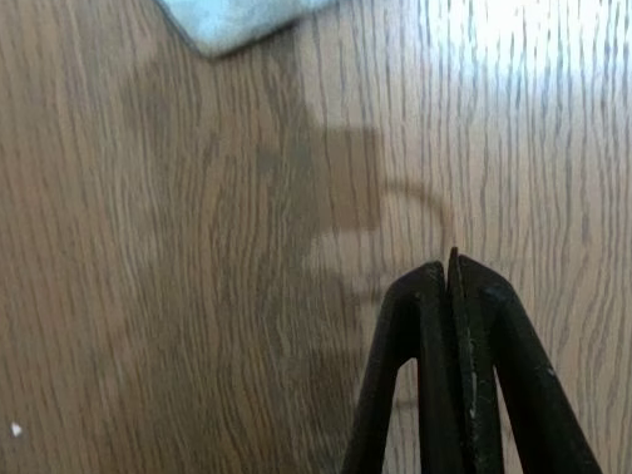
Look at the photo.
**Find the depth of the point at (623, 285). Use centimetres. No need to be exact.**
48 centimetres

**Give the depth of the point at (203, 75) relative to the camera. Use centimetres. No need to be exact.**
48 centimetres

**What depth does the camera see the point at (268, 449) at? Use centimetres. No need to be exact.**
53 centimetres

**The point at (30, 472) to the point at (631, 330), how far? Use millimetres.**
409 millimetres

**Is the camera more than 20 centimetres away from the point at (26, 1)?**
yes

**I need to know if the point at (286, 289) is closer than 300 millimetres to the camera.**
no

